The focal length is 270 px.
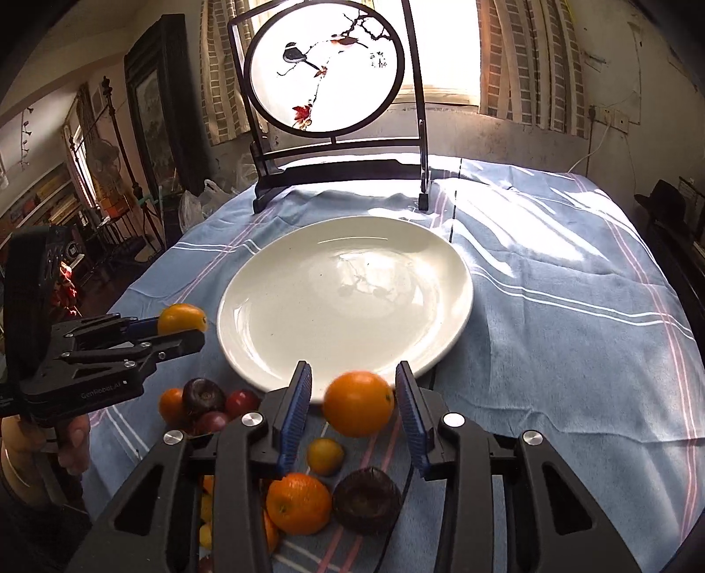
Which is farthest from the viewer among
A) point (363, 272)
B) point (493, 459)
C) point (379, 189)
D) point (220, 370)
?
point (379, 189)

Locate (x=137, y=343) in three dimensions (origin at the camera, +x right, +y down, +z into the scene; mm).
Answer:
(-140, 28, 133)

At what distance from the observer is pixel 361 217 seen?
0.349 metres

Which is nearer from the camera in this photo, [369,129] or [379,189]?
[379,189]

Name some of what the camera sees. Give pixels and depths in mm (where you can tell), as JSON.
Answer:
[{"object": "black stand", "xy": [335, 163], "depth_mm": 490}, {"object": "black cable", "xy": [451, 233]}]

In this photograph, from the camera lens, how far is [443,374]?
0.665ft

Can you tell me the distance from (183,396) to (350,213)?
377 mm

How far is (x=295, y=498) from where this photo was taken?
125 millimetres

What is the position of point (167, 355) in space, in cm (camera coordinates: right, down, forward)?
(-12.3, 3.6, 14.5)

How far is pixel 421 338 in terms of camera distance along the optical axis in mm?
224

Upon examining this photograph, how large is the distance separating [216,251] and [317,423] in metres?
0.359

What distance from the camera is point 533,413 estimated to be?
150 millimetres

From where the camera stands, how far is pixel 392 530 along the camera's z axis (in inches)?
4.90

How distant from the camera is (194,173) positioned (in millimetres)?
1279

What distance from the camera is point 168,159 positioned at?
121.3 centimetres

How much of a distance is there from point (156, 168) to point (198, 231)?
1486 millimetres

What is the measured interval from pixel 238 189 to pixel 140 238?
6.461 feet

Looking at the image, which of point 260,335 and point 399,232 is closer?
point 260,335
